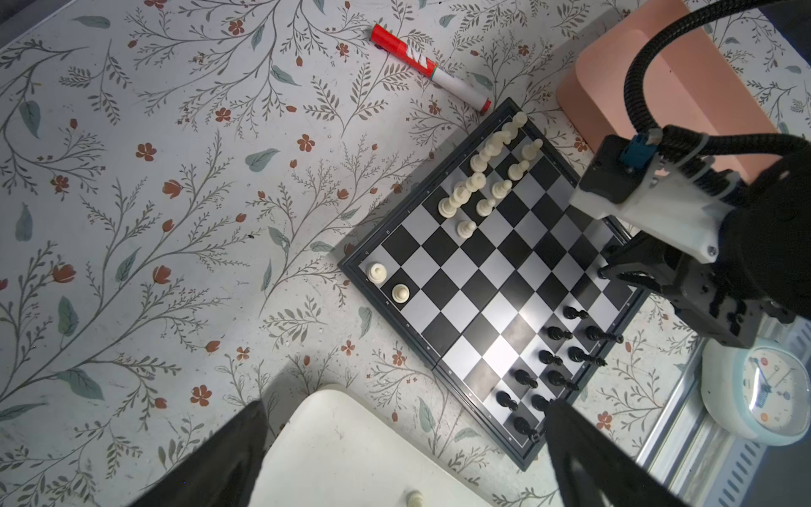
To push the black chessman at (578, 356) away from the clock, should I put my hand on the left or right side of the black chessman, as seen from the camera? -> Right
If the black chessman were knocked directly away from the clock, would it slide toward the left or right edge of the picture? -> Left
